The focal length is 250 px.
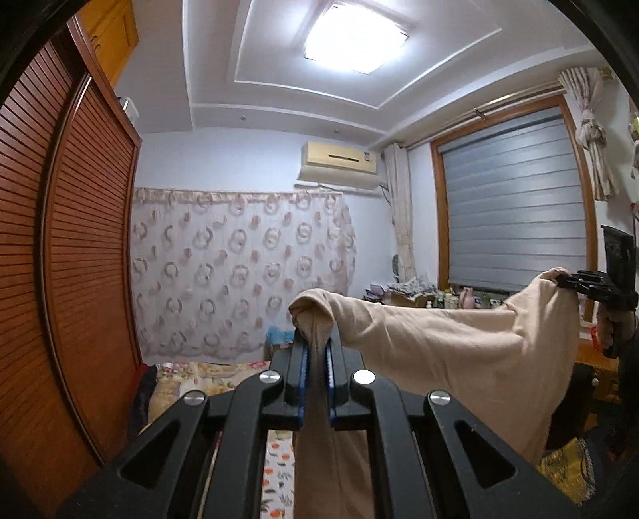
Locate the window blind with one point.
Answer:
(515, 212)

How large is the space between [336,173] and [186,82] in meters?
1.61

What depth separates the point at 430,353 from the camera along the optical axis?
0.12 metres

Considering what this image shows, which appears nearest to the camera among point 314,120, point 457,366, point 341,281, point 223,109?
point 457,366

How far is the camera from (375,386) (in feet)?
0.24

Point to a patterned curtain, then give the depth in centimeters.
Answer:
[240, 276], 216.6 centimeters

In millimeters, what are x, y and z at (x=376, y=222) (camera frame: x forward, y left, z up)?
(2707, -674, 481)

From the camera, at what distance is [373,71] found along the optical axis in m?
1.37

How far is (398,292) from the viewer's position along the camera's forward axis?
82.32 inches

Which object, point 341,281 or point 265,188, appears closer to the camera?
point 265,188

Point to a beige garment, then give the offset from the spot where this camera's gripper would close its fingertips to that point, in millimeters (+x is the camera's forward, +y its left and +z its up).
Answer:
(459, 355), offset (-6, -88, -21)

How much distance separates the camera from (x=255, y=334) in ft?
7.32

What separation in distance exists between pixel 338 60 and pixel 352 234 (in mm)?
1729

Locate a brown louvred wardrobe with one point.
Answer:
(60, 280)

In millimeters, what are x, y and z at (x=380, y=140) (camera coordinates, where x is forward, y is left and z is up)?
(2396, -689, 1377)

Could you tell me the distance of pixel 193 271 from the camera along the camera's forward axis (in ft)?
6.52

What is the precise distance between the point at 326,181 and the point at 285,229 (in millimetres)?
647

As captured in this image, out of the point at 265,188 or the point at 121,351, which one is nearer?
the point at 121,351

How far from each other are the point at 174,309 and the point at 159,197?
1.02m

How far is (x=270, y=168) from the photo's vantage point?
7.316 feet

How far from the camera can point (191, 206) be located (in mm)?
1953
